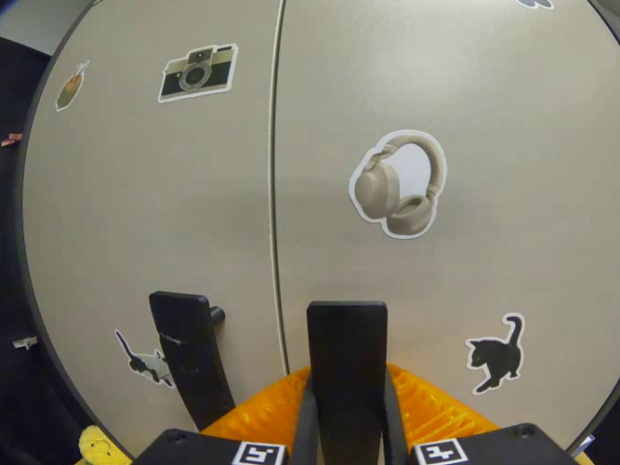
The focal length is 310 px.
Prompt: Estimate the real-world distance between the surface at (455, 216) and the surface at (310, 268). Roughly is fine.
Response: 71mm

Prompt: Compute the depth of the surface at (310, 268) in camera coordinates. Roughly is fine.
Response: 135mm

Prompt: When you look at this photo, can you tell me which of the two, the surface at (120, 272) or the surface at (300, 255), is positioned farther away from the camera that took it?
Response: the surface at (120, 272)

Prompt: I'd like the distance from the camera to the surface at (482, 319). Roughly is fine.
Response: 122mm

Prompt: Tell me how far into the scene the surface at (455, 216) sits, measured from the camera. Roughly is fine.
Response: 121mm

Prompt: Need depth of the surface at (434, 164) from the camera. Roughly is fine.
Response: 120mm

